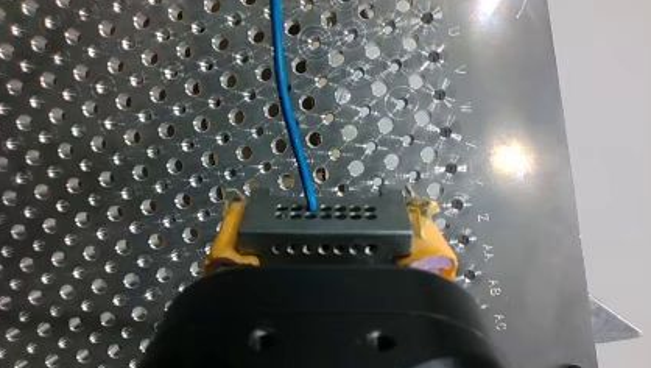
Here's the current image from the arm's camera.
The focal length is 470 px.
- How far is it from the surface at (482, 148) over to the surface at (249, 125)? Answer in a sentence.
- The distance from the surface at (482, 148) to the surface at (249, 125) is 0.127m.
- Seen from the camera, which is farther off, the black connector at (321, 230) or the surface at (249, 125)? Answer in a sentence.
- Of the two, the black connector at (321, 230) and the surface at (249, 125), the farther is the surface at (249, 125).
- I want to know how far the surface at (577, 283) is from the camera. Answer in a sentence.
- Measured from the camera, the surface at (577, 283) is 0.257m away.
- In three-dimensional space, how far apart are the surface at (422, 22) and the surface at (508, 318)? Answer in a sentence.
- The straight-line distance between the surface at (422, 22) and the surface at (508, 318) is 0.169m.
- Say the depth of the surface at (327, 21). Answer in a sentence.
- Along the camera's viewing axis, the surface at (327, 21) is 0.251m out.
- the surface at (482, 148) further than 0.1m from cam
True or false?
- true
